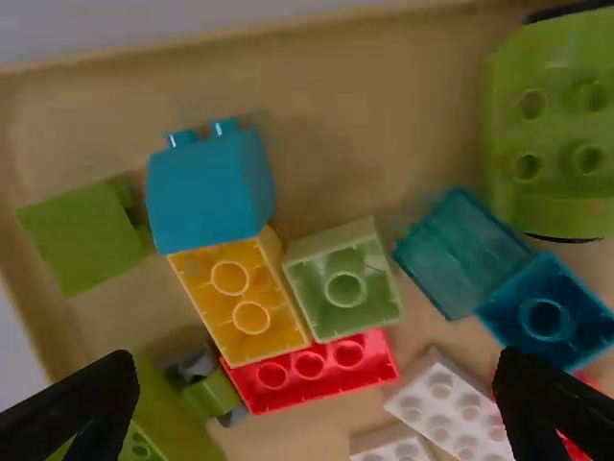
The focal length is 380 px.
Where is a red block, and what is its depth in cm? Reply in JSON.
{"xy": [312, 369], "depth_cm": 15.4}
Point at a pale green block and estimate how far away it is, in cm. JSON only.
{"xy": [345, 282], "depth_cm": 13.0}
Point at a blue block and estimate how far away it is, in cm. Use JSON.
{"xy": [206, 192], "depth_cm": 11.2}
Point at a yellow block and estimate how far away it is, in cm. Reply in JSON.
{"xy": [231, 293], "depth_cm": 12.8}
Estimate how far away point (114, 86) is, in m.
0.13
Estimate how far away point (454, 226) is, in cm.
12.2
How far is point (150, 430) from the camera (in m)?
0.14
